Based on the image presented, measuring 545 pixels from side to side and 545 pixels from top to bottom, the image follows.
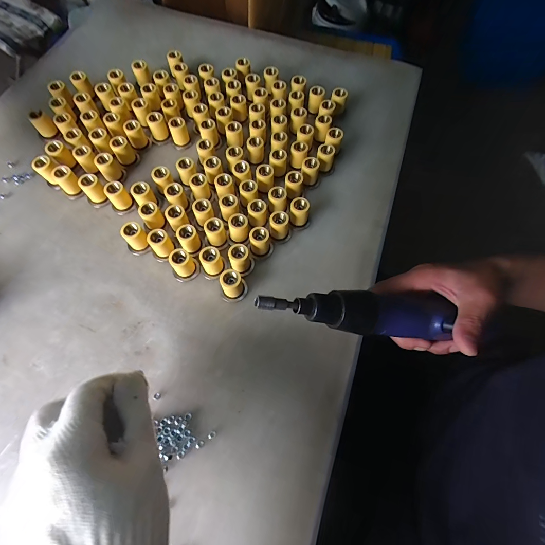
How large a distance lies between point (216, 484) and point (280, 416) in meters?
0.078

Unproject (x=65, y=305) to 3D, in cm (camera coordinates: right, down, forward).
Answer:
(-22.8, 3.7, 32.5)

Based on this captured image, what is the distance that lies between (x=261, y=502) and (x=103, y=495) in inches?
6.03

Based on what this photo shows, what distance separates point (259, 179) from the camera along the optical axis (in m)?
0.366

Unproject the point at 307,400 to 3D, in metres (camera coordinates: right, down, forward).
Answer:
(0.034, 0.125, 0.288)

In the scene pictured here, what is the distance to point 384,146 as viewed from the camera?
16.78 inches

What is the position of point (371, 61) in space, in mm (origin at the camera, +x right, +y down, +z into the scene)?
(170, -361, 505)

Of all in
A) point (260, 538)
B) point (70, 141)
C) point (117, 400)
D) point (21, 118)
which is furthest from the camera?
point (21, 118)

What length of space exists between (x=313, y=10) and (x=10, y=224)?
1.747 meters

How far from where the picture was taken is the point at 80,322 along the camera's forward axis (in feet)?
1.039

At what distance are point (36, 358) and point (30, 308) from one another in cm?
5.8

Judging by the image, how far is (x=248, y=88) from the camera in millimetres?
434

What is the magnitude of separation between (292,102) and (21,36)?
1.491 metres

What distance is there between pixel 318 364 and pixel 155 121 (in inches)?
14.73

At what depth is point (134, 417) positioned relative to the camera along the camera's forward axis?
202 mm

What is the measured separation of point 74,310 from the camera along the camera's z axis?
32.2 centimetres

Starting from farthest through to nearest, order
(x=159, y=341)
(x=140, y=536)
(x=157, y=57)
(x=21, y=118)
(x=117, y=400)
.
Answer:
(x=157, y=57)
(x=21, y=118)
(x=159, y=341)
(x=117, y=400)
(x=140, y=536)

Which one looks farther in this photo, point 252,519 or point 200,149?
point 200,149

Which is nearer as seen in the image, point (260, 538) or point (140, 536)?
point (140, 536)

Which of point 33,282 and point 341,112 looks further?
point 341,112

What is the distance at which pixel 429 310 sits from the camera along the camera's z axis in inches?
10.62

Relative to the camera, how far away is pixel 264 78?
442mm

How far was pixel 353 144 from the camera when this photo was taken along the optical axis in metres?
0.420
